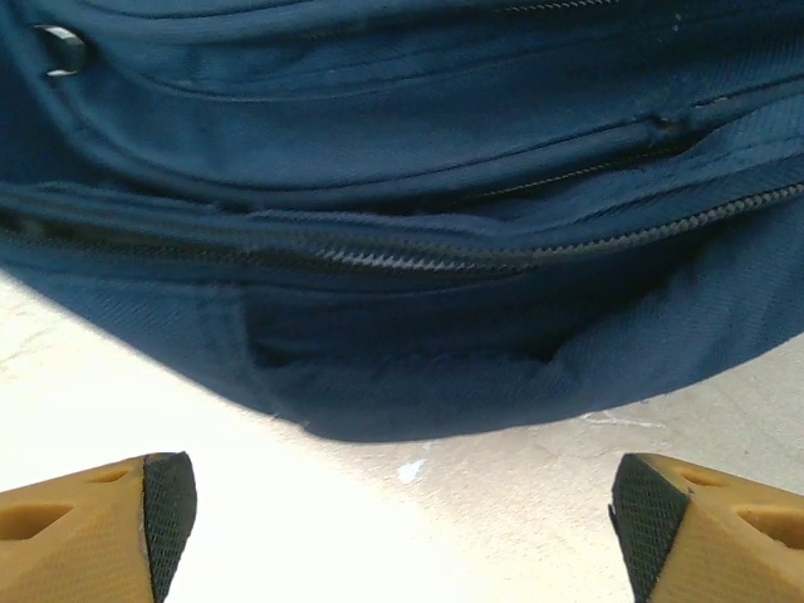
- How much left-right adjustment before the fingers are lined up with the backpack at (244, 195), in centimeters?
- 5.1 centimeters left.
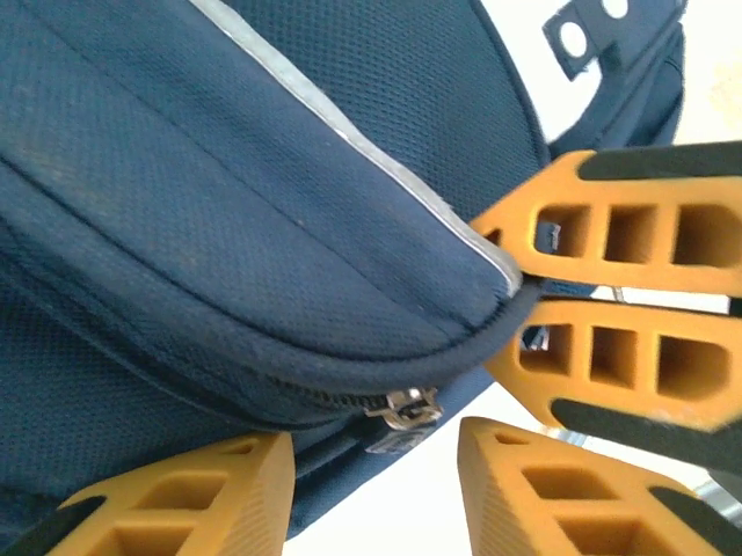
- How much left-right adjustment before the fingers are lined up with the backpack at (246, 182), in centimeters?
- 2.1 centimeters left.
